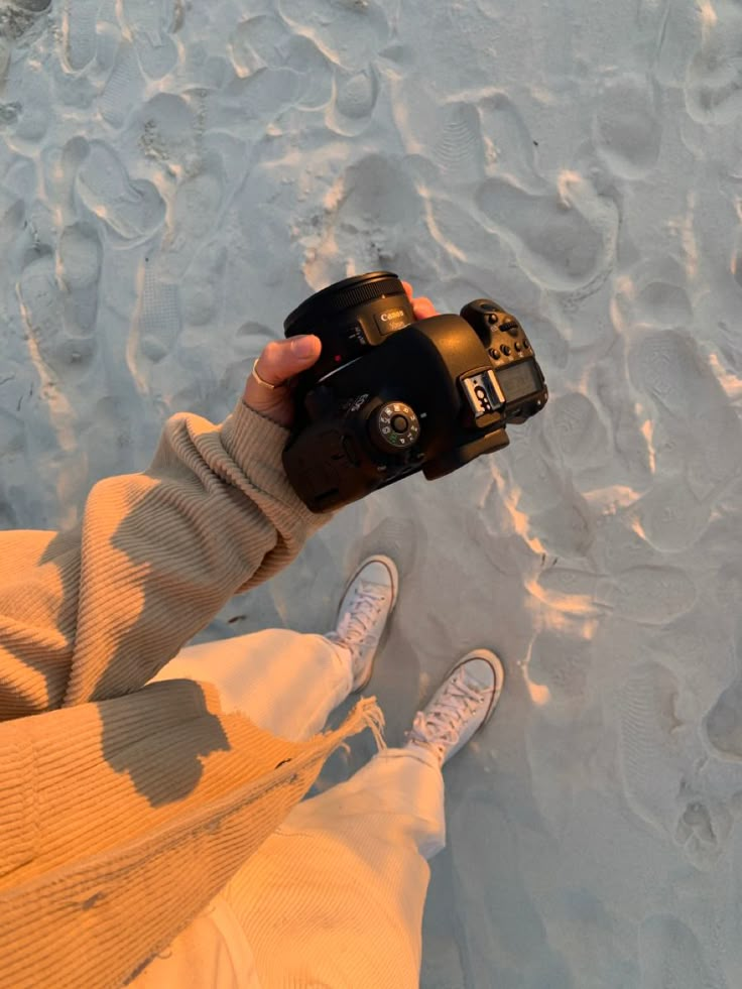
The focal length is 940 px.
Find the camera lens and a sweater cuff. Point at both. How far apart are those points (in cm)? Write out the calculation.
Camera lens: pixel (350, 321), depth ≈ 49.3 cm
Sweater cuff: pixel (266, 460), depth ≈ 51.1 cm
Gap in the image plane ≈ 8.6 cm
Depth gap = 51.1 - 49.3 = 1.8 cm
Straight-line distance = √(gap in the image plane² + depth gap²) = √(8.6² + 1.8²) = 8.8 cm
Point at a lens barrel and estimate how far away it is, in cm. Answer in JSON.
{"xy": [341, 300], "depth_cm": 49.4}
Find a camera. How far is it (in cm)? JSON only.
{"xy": [401, 390], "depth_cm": 48.5}
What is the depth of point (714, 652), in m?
0.75
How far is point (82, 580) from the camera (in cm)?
47.8
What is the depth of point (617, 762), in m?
0.76
